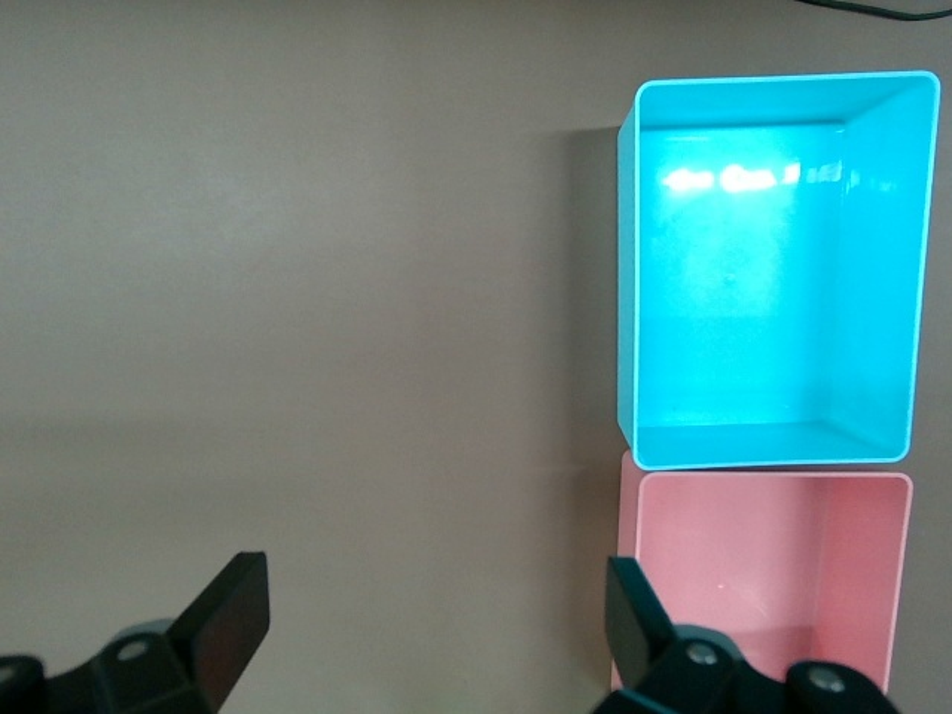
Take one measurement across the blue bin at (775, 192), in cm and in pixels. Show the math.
True size: about 31.6 cm
Edge pixels: (778, 78), (778, 463)
Apparent size = 463 - 78 = 385 px
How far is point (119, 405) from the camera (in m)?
0.592
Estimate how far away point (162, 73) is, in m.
0.543
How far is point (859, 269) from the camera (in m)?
0.536
